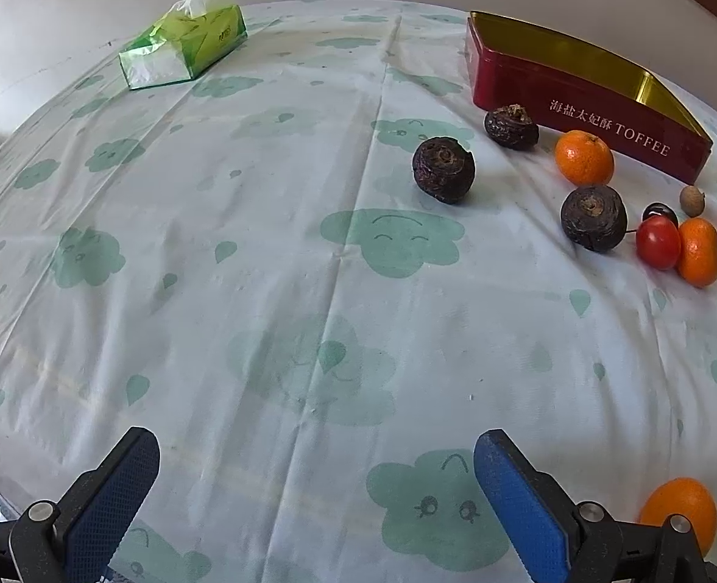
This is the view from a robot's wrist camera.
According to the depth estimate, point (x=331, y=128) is 24.1 centimeters from the camera.
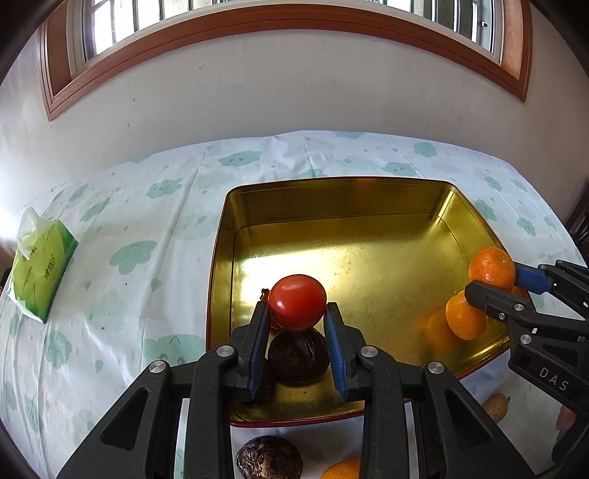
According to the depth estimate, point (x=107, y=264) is 19.5 centimeters from the camera.
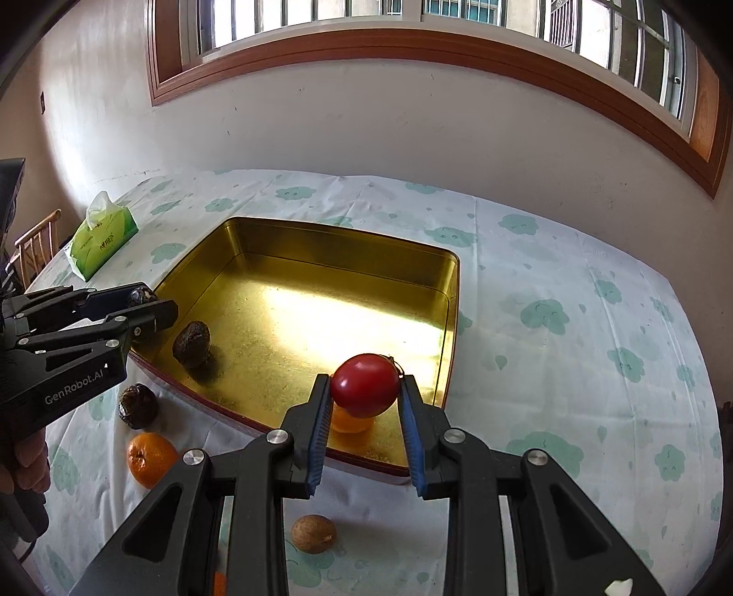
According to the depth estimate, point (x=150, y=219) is 38.5 centimeters from the camera.
